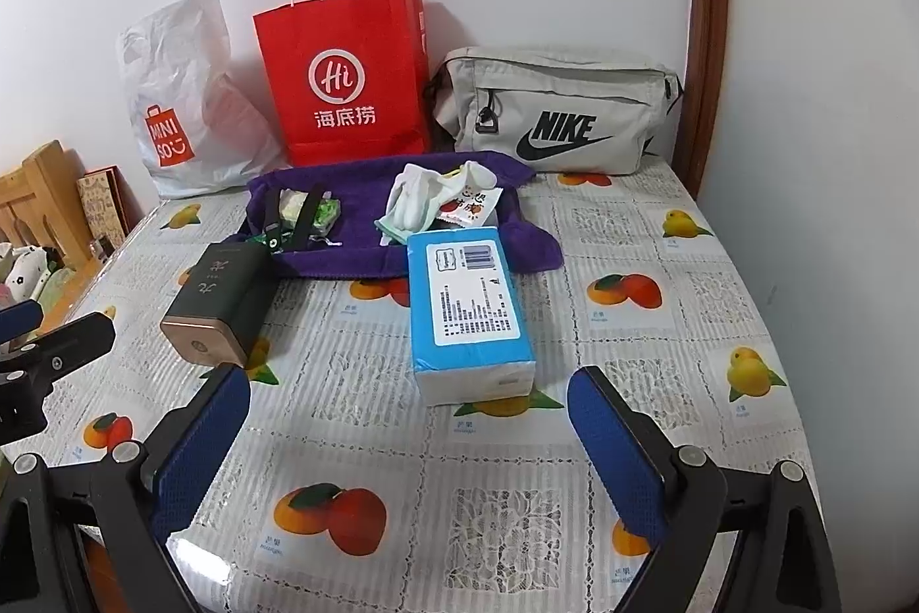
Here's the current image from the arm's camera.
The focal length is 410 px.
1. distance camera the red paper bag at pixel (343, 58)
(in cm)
Roughly 51.6 centimetres from the viewpoint.
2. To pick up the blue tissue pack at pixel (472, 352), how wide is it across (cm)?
It's about 8.5 centimetres across.
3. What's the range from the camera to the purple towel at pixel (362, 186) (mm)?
575 millimetres from the camera.
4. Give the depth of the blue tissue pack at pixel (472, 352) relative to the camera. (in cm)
Depth: 28.0 centimetres.
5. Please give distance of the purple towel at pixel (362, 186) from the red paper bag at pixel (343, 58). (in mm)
Around 188 millimetres.
